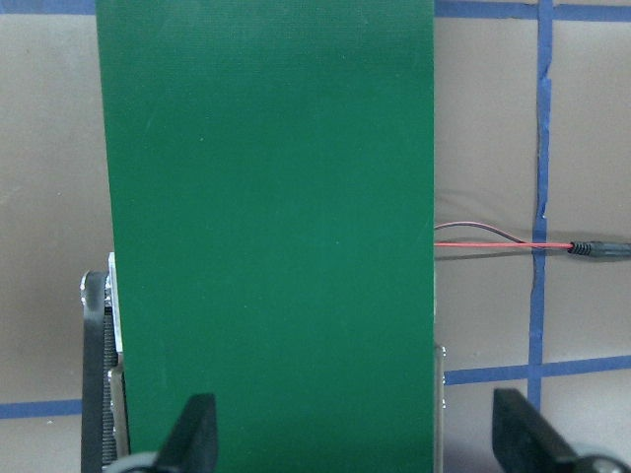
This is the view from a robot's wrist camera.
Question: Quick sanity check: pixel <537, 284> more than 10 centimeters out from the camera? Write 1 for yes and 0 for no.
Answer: 1

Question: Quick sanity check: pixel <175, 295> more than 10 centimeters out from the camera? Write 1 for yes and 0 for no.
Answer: 1

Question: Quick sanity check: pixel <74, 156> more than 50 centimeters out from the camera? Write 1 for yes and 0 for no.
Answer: 0

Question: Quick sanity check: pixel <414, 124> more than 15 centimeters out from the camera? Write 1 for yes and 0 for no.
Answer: 1

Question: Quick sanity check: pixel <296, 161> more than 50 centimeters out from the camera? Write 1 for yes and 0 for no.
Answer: 0

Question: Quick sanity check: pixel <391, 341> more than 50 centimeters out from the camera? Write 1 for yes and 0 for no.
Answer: 0

